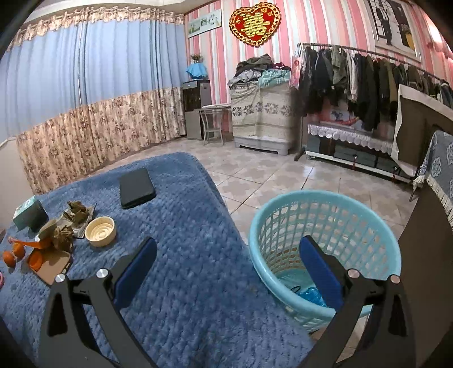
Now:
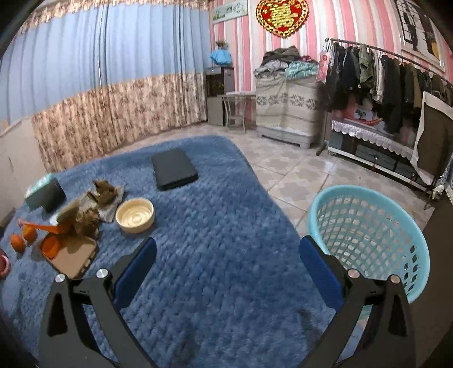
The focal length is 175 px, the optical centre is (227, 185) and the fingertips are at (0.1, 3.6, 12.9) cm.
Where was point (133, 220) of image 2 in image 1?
[100, 235]
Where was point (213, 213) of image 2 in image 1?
[163, 227]
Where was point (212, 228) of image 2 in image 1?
[160, 240]
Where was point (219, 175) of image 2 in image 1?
[174, 192]
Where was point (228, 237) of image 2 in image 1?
[171, 248]
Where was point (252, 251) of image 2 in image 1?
[189, 260]
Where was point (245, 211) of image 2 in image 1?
[192, 224]
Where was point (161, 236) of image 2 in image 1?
[120, 248]
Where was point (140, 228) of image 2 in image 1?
[104, 242]
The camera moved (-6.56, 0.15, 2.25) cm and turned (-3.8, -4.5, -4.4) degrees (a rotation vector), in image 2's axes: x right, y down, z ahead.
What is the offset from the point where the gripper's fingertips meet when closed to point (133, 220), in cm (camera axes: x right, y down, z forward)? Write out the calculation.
In image 1: (100, 235)
Lens distortion: too large to triangulate
Depth ≈ 22.6 cm
Right of the camera ≈ -13.7 cm
Down from the camera ≈ 5.1 cm
From the fingertips = (right, down, depth) − fingertips = (-13.7, 5.1, 22.6) − (0.1, 3.6, 12.9) = (-13.8, 1.5, 9.7) cm
Would closing now pinch that exact spot? no
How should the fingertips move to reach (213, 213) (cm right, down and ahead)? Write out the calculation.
In image 1: (163, 227)
Lens distortion: too large to triangulate
Depth ≈ 24.9 cm
Right of the camera = (x − centre x) × depth ÷ focal length = (213 − 227) × 24.9 ÷ 175 = -2.0 cm
Down from the camera = (y − centre y) × depth ÷ focal length = (213 − 185) × 24.9 ÷ 175 = 4.0 cm
From the fingertips = (right, down, depth) − fingertips = (-2.0, 4.0, 24.9) − (0.1, 3.6, 12.9) = (-2.1, 0.4, 12.0) cm
Would closing now pinch that exact spot? no
